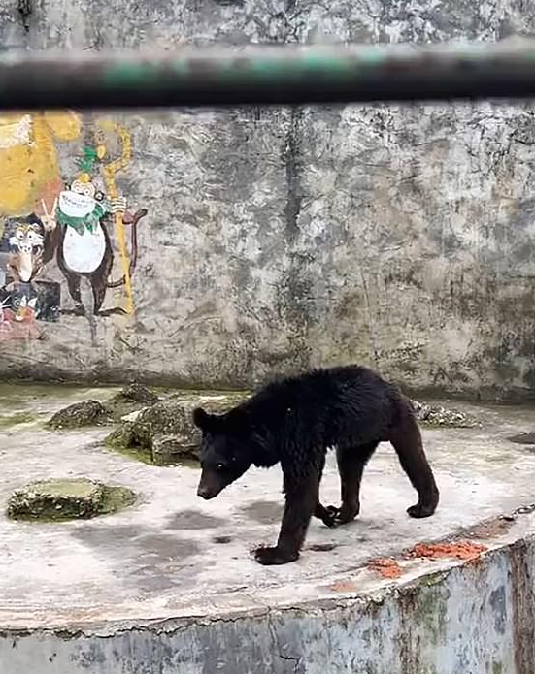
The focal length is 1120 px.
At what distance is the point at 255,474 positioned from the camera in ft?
20.2

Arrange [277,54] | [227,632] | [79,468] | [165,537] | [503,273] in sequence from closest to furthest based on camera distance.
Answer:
[277,54] → [227,632] → [165,537] → [79,468] → [503,273]

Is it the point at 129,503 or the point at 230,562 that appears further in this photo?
the point at 129,503

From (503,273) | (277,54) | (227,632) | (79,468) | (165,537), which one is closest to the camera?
(277,54)

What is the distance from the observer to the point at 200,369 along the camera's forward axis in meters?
8.50

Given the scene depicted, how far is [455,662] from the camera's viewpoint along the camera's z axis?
4.71 meters

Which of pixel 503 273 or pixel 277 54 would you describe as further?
pixel 503 273

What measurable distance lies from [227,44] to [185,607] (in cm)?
489

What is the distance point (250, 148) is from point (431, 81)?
7.40 metres

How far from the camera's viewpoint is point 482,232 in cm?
781

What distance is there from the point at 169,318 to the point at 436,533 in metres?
3.98

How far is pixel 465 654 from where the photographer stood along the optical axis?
4746 mm

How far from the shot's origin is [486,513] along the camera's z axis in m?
5.28

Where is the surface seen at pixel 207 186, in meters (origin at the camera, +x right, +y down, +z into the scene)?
(-0.45, -1.12, 8.34)

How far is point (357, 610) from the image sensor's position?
435 centimetres

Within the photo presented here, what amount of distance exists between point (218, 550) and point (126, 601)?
0.66m

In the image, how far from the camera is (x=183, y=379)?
8.55 metres

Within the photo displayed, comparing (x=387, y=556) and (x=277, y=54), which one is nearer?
(x=277, y=54)

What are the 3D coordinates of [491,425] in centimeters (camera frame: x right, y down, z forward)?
(144, 57, 718)

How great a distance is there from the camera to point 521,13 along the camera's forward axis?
755 cm

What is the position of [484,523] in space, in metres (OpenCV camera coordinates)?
(0.99, 0.85, 5.14)

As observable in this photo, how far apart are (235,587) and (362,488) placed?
150 cm

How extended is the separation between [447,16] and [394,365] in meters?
2.48
